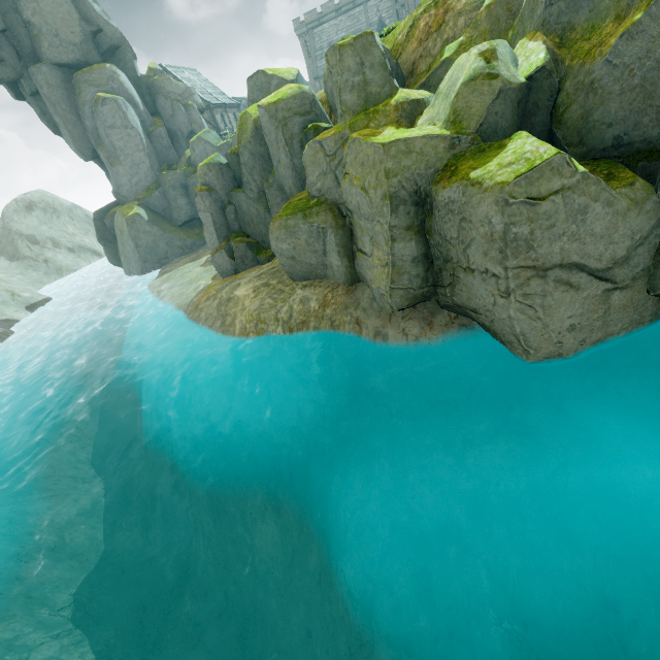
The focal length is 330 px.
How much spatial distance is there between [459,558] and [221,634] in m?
11.2

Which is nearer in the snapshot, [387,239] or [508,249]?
[508,249]

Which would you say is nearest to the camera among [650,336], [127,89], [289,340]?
[650,336]

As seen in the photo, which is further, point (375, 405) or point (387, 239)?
point (375, 405)

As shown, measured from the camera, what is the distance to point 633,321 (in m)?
7.09

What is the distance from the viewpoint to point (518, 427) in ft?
24.1

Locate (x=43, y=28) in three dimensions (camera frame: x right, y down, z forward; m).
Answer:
(-23.92, -25.21, 27.58)

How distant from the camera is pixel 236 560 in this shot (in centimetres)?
1266

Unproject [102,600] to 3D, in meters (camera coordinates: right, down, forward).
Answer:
(-9.19, 10.95, 13.34)

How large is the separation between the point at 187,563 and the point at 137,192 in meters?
31.2

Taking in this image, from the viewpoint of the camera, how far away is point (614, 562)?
595 cm

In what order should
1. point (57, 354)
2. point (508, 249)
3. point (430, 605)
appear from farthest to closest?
point (57, 354)
point (430, 605)
point (508, 249)

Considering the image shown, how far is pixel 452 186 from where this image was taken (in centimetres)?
685

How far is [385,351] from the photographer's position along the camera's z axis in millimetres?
9727

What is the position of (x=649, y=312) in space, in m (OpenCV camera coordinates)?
(6.85, -0.37, 7.08)

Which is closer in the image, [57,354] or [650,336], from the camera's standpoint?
[650,336]

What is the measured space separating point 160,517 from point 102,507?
3.27 meters

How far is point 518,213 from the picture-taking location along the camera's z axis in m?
5.95

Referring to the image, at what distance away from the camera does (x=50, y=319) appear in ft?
107

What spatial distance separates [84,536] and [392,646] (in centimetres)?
1454

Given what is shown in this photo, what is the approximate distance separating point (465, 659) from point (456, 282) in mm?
7803

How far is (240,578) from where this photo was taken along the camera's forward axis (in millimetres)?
12680

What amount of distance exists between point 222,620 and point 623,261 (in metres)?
17.1
